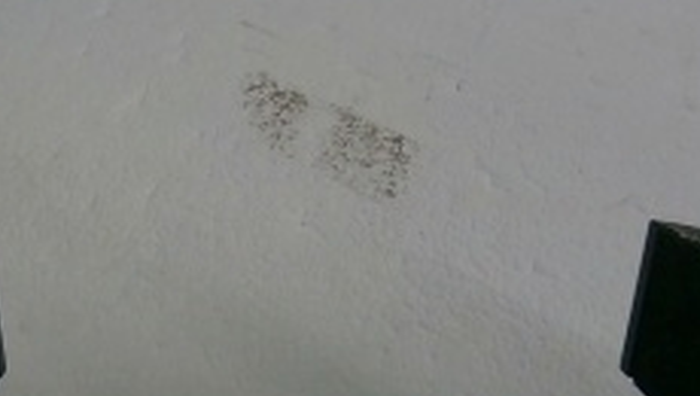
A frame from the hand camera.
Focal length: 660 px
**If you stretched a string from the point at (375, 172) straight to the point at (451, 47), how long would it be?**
about 55 mm

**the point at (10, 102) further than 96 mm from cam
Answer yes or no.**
yes

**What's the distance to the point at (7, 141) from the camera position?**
about 158 mm

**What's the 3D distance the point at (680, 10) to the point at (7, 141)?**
about 204 mm

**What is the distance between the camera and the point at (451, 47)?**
about 202 mm

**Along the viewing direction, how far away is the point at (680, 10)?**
about 225 mm

